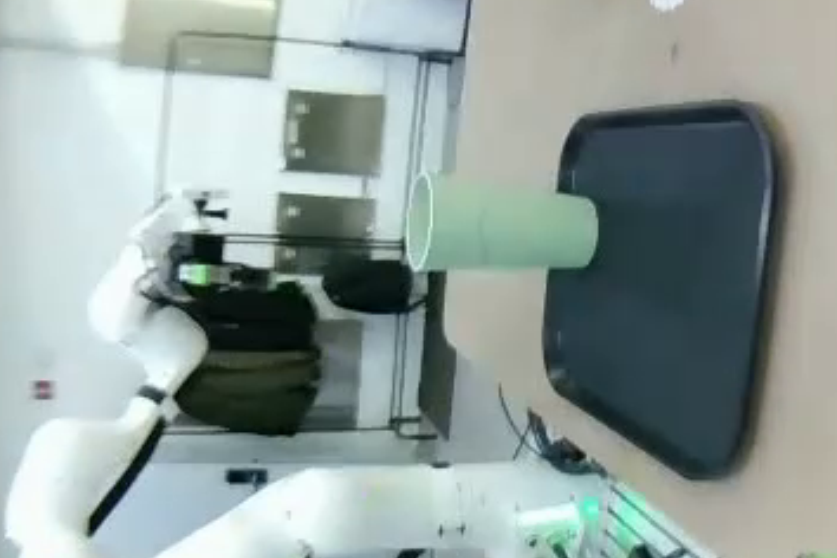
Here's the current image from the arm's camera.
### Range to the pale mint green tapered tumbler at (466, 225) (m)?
0.700

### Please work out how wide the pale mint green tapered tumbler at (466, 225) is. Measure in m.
0.067

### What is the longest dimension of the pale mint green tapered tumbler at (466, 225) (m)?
0.168

